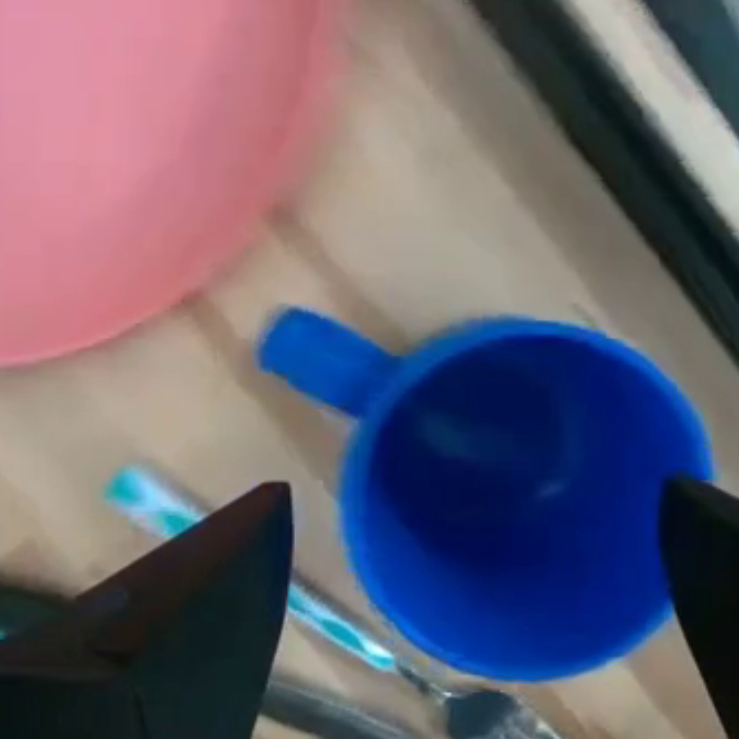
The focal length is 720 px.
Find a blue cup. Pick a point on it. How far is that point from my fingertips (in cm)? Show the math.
Where the fingertips would meet: at (475, 504), depth ≈ 10.9 cm
Blue cup: at (516, 494), depth ≈ 25.1 cm
Ahead = object depth - fingertip depth = 25.1 - 10.9 = 14.2 cm
Right of the fingertips ≈ 2.8 cm
Down from the fingertips ≈ 2.1 cm
Distance = √(ahead² + right² + down²) = √(14.2² + 2.8² + 2.1²) = 14.6 cm
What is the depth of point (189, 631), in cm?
6.6
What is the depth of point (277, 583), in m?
0.095
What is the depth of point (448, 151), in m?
0.240
